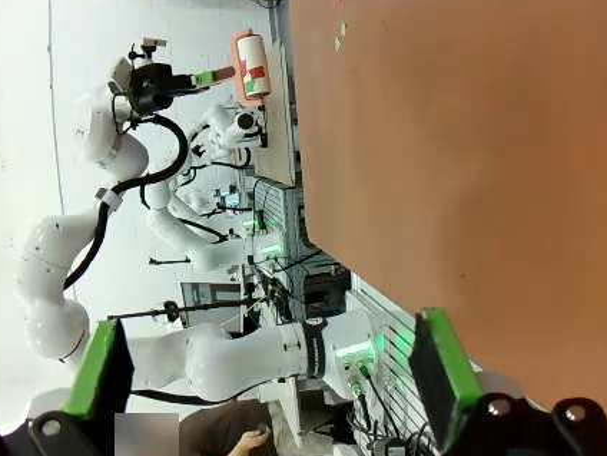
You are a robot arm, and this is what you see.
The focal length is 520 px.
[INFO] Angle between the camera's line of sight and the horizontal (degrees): 11°
